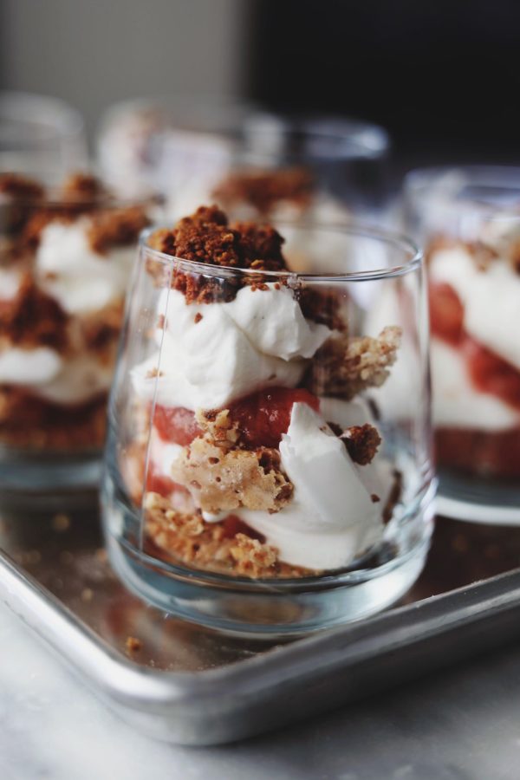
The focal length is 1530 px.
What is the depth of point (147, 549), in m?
0.396
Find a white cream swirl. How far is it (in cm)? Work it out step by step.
Location: (227, 347)
Edges: (132, 375), (324, 325)
Span in pixels = sqrt((324 - 132)^2 + (375 - 325)^2) = 198 px
Actual span: about 4.8 cm
Depth = focal length * actual span / span in pixels = 1530 * 4.8 / 198 = 37.1 cm
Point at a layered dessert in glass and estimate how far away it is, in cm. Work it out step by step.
Location: (260, 418)
Edges: (198, 210), (343, 615)
Span in pixels = sqrt((343 - 198)^2 + (615 - 210)^2) = 430 px
Actual span: about 10.6 cm
Depth = focal length * actual span / span in pixels = 1530 * 10.6 / 430 = 37.7 cm
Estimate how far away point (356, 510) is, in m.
0.377
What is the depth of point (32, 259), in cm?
45.8
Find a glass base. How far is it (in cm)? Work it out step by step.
Location: (267, 594)
Edges: (119, 576), (407, 589)
Span in pixels = sqrt((407 - 119)^2 + (589 - 576)^2) = 288 px
Actual span: about 7.4 cm
Depth = focal length * actual span / span in pixels = 1530 * 7.4 / 288 = 39.3 cm
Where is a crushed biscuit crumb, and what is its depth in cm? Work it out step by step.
Location: (266, 188)
Edges: (213, 191), (314, 185)
Span in pixels = sqrt((314 - 213)^2 + (191 - 185)^2) = 101 px
Actual span: about 3.8 cm
Depth = focal length * actual span / span in pixels = 1530 * 3.8 / 101 = 57.6 cm
